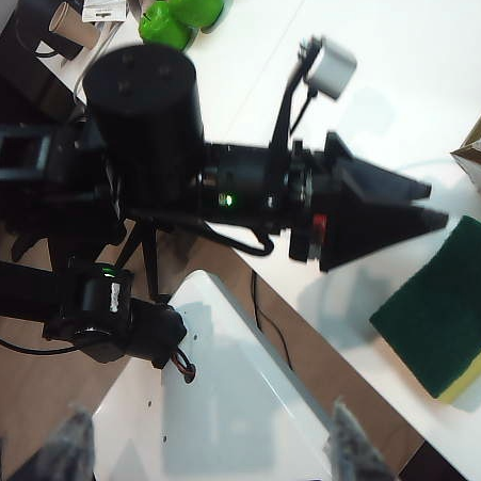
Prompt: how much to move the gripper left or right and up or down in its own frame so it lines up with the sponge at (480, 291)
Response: 143 millimeters right, 114 millimeters down

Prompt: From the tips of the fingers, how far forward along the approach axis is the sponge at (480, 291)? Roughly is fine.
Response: 179 millimeters

